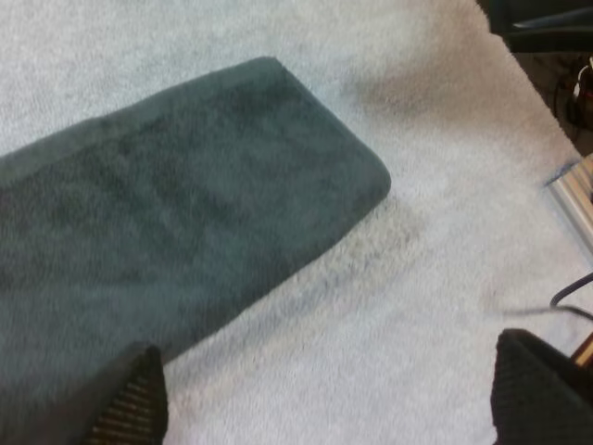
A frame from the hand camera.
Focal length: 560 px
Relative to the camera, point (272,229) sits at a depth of 36 centimetres.
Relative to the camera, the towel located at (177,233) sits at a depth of 33 centimetres.
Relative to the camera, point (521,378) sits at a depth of 9 centimetres.
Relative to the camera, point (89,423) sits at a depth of 7 centimetres.
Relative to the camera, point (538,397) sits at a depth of 8 centimetres.
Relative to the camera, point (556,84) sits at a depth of 100 centimetres.
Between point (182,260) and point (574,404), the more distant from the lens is point (182,260).
